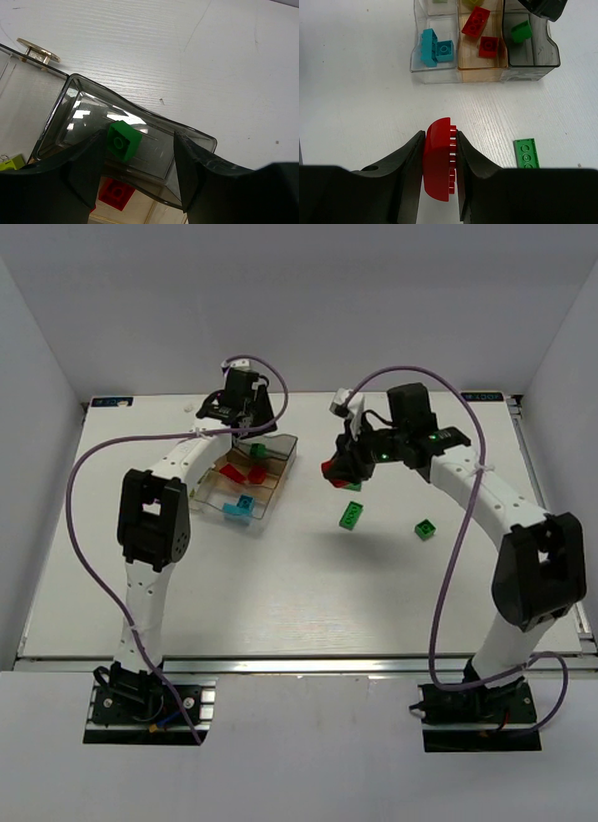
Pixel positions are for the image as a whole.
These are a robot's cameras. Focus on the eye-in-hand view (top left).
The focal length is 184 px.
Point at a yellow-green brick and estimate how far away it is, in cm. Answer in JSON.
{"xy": [9, 163], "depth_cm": 19.1}
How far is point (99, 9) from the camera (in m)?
0.222
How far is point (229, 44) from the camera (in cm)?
26.4
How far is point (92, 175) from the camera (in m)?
0.113
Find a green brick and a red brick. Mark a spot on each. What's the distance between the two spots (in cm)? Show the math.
Green brick: pixel (123, 140), depth ≈ 19.0 cm
Red brick: pixel (117, 193), depth ≈ 21.5 cm
Difference across the image ≈ 6.8 cm
Depth difference = 21.5 − 19.0 = 2.5 cm
Total distance = √(difference across the image² + depth difference²) = √(6.8² + 2.5²) = 7.2 cm
